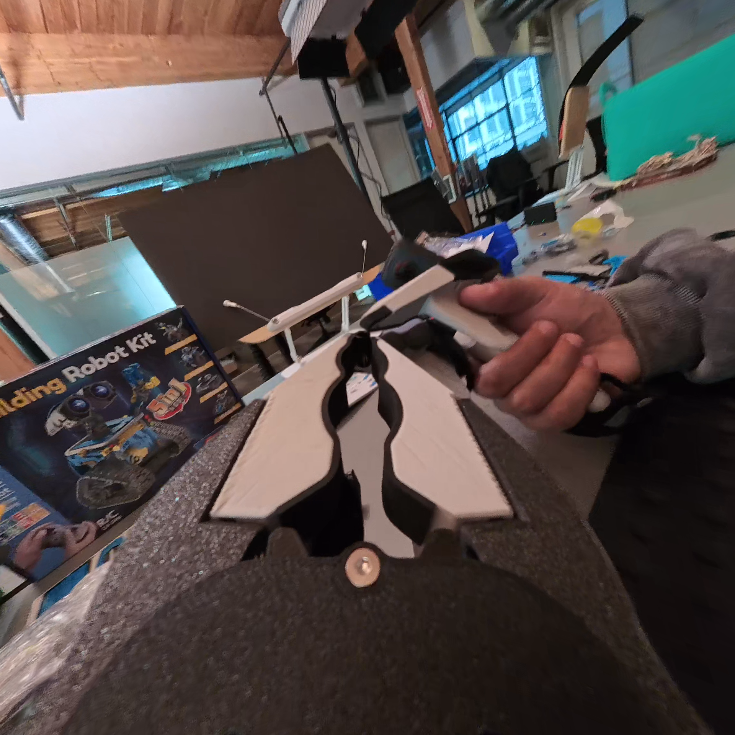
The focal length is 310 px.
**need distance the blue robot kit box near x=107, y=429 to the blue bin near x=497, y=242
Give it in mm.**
799

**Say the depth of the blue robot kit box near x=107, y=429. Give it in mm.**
412

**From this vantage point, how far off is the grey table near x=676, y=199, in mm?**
666

